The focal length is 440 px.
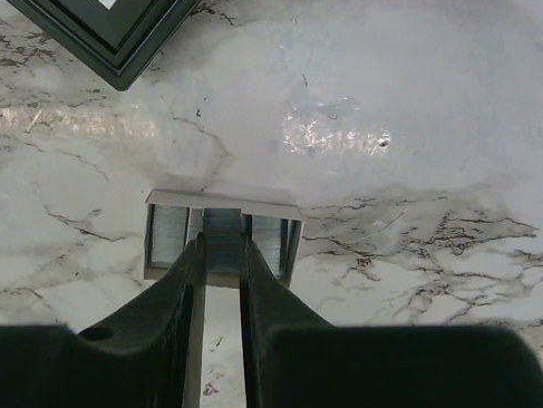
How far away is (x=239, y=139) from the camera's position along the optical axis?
14.8 centimetres

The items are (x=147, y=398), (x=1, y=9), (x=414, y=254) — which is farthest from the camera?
(x=414, y=254)

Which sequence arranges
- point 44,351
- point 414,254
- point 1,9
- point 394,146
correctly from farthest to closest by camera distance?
point 414,254 → point 394,146 → point 1,9 → point 44,351

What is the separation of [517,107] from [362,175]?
0.056 m

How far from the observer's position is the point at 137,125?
0.143 meters

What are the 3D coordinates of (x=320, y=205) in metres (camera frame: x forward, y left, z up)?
(0.163, -0.018, -0.001)

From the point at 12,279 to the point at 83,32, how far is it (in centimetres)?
11.0

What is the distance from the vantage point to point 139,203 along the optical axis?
0.156 metres

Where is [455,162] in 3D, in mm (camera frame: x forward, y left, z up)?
(159, -65, 15)

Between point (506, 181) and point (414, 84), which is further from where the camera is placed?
point (506, 181)

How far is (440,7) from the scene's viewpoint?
134mm

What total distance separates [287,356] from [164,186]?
128 mm

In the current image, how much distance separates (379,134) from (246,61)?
51 millimetres

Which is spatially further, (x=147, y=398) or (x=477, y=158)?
(x=477, y=158)

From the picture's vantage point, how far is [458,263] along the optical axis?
0.592 ft

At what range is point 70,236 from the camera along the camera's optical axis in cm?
16.1

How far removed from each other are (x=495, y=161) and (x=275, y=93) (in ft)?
0.272

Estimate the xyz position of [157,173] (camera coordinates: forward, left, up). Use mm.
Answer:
(151, 40, 11)

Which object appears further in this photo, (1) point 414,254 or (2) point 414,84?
(1) point 414,254

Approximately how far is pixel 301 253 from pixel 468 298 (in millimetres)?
76

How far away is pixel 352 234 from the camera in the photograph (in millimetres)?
170

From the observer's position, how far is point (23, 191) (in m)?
0.150

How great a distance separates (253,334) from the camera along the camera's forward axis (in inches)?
2.91
